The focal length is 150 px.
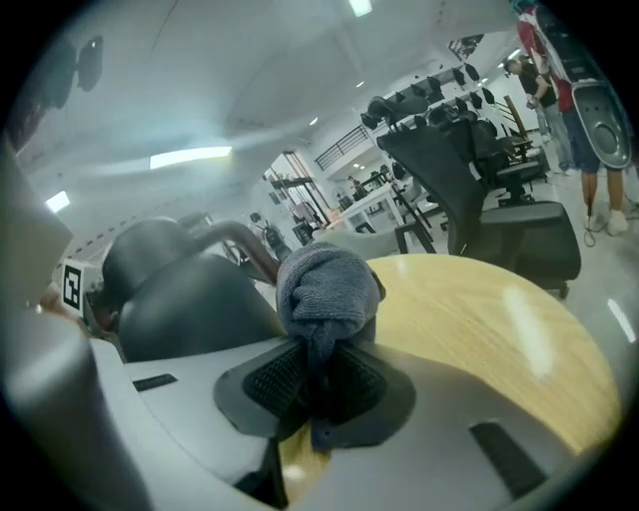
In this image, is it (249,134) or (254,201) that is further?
(254,201)

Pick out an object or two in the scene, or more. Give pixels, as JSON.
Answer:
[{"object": "cloth", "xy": [327, 283]}, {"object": "kettle", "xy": [191, 298]}]

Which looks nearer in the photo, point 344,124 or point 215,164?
point 215,164

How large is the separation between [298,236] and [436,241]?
371.4 cm

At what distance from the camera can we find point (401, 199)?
140.3 cm

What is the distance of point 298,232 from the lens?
15.182ft

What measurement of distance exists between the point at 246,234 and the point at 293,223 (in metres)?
4.806

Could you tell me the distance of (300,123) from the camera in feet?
8.219

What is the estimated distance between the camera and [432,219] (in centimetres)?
191.5

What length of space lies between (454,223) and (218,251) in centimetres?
389.9

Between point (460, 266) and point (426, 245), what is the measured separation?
1.809 feet

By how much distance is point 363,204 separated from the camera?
1427 millimetres

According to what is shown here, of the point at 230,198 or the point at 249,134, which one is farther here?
the point at 230,198

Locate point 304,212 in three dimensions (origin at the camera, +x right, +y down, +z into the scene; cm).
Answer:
(-57.1, -173.3, 531.1)

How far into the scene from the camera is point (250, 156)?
2664mm

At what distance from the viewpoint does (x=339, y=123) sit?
5650 mm

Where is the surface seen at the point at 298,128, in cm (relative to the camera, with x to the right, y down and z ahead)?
(-46.6, -282.7, 262.3)

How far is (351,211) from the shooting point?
1517mm
